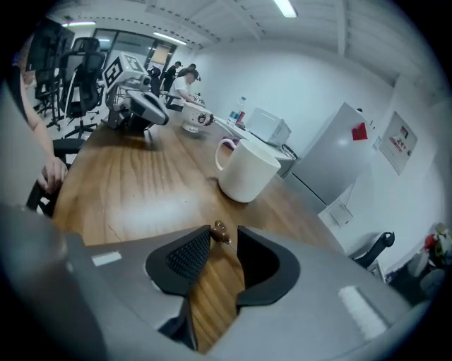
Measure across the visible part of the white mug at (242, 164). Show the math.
Physical span ≈ 10.9 cm
Edges: (222, 190), (257, 145)
Apparent span = √((257 − 222)² + (190 − 145)²) = 57 px
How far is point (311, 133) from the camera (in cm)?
111.8
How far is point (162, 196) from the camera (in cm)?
13.1
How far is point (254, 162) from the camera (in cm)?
14.4
